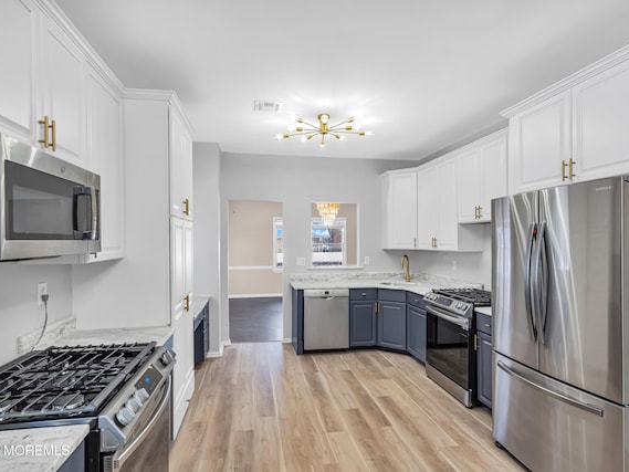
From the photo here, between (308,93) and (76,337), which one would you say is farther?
(308,93)

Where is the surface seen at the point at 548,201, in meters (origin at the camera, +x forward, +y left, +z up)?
(2.09, -1.38, 0.20)

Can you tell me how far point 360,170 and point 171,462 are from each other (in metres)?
4.21

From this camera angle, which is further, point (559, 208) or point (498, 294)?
point (498, 294)

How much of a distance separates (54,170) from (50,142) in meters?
0.19

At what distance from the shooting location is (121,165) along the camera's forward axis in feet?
7.83

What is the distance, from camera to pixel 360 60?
2370 mm

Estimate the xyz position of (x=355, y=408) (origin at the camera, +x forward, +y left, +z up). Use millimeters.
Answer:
(3096, -359, -1512)

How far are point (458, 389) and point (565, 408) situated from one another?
132 centimetres

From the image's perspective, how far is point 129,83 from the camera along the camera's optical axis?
2.79 meters

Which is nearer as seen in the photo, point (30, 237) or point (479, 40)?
point (30, 237)

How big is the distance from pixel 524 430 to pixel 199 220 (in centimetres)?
383

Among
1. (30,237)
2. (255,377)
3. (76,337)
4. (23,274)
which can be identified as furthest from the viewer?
(255,377)

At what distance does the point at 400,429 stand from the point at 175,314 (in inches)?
76.7

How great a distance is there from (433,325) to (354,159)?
8.90ft

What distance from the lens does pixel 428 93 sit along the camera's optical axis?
292 centimetres

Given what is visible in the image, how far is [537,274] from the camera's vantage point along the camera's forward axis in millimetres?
2116

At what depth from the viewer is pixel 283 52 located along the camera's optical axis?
2263 millimetres

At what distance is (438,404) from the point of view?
3.18 m

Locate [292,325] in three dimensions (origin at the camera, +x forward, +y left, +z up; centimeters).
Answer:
(495, 31, -126)

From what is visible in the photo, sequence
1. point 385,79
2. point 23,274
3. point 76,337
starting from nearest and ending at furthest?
point 23,274, point 76,337, point 385,79

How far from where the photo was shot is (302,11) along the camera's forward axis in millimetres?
1849

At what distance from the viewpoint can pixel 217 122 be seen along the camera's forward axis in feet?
11.9
